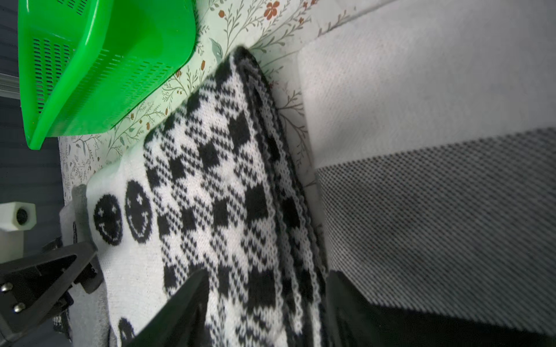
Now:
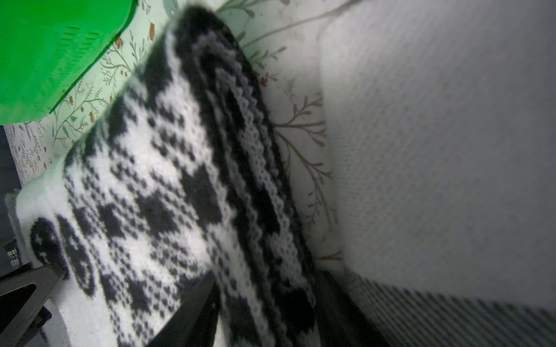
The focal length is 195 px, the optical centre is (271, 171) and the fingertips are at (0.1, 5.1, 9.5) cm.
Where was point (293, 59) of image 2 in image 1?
[287, 72]
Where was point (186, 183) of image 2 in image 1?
[230, 130]
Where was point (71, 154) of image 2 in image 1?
[151, 134]
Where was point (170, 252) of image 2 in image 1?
[215, 179]
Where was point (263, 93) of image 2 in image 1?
[271, 92]
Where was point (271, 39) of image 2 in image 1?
[275, 63]
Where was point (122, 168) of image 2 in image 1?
[193, 129]
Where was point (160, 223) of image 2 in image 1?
[210, 159]
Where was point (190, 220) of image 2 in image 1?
[228, 152]
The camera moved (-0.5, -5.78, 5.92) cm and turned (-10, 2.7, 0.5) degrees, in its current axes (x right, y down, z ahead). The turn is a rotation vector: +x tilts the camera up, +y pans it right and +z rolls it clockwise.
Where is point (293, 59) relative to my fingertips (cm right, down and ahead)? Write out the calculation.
Same point in image 1: (287, 72)
Lens distortion: small, but non-square pixels can throw off triangulation
Depth ≈ 9.1 cm
Right of the camera ≈ 1.1 cm
Down from the camera ≈ -4.9 cm
From the fingertips = (right, down, depth) - fingertips = (1.1, -4.9, 9.1) - (0.1, 5.1, 9.5) = (1.0, -10.0, -0.4) cm
Between the fingers? no
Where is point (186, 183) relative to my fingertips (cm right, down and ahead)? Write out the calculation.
Same point in image 1: (230, 130)
Lens distortion: small
Corrected for the turn = (230, 130) rotated by (10, -2.7, -0.5) degrees = (217, 92)
Shift in y = 92 - 183 = -91 px
Pixels from centre = 92 - 171 = -79 px
Depth = (focal length × move down - pixels from centre × move ahead) / shift = (195 × (-5.78) - (-79) × 5.92) / (-91) = (-1127.1 - (-467.68)) / (-91) = -659.42 / (-91) = 7.2 cm
Right of the camera = (x - centre x) × depth / focal length = (186 - 271) × 7.2 / 195 = -3.1 cm
Down from the camera = (y - centre y) × depth / focal length = (183 - 171) × 7.2 / 195 = 0.4 cm
From the fingertips = (right, down, depth) - fingertips = (-3.1, 0.4, 7.2) - (0.1, 5.1, 9.5) = (-3.2, -4.7, -2.3) cm
Between the fingers? no
